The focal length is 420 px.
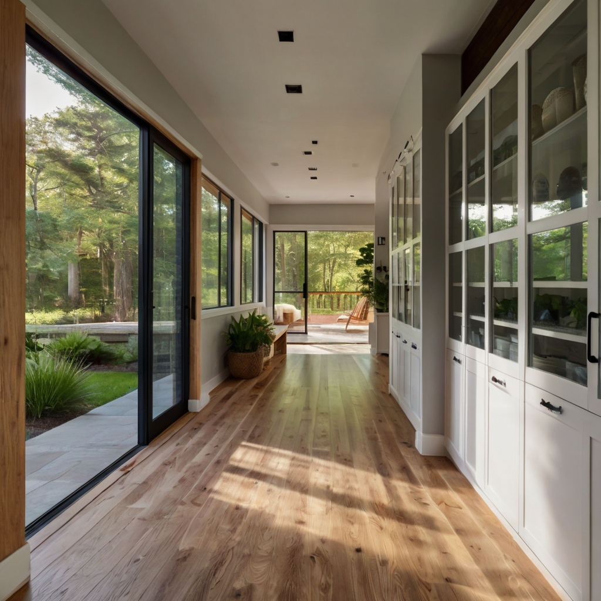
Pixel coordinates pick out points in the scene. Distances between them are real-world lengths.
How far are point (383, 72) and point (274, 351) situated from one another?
15.9ft

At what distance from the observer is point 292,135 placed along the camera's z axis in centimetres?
462

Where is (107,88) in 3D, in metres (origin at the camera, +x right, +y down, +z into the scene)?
(-1.13, -1.24, 2.44)

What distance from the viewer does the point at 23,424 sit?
1.64m

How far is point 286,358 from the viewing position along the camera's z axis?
677 centimetres

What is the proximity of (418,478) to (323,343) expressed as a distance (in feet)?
20.2

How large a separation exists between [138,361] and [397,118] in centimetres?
308

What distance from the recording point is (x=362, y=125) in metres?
4.29

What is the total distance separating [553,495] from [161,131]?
3.30m

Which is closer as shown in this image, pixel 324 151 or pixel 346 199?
pixel 324 151

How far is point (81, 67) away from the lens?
2.19 m

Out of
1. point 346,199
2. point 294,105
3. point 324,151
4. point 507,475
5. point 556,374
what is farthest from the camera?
point 346,199

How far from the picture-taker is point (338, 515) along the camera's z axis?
6.77 feet

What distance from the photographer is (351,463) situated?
270 centimetres

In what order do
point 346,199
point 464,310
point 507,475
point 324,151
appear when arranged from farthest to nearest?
point 346,199, point 324,151, point 464,310, point 507,475

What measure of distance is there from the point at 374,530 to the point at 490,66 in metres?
2.37

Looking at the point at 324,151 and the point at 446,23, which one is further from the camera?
the point at 324,151

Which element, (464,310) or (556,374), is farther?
(464,310)

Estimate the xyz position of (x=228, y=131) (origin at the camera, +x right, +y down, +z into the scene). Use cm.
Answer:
(-77, -182, 450)

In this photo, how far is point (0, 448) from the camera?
4.96 feet

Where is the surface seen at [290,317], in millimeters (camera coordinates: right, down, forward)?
(-220, 370, 8945)

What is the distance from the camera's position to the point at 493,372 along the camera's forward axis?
2.05 m

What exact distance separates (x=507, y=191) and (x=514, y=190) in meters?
0.07
